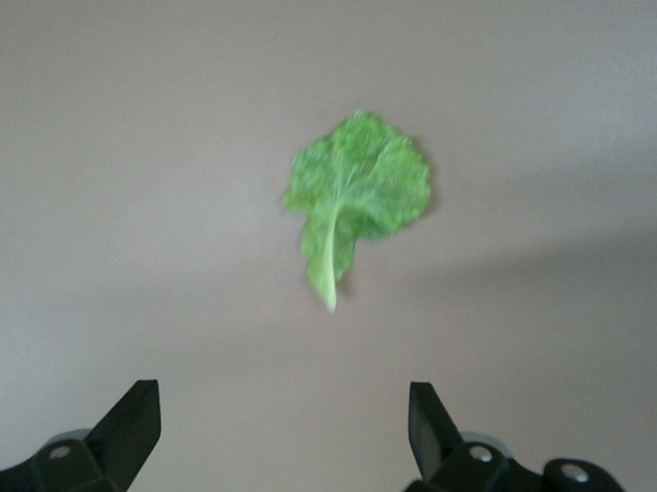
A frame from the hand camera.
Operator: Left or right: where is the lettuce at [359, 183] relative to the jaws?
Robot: right
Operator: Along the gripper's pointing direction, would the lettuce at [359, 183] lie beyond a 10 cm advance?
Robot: yes
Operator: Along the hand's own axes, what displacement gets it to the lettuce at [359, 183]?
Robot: 5.3 cm to the right, 9.8 cm up and 22.0 cm forward
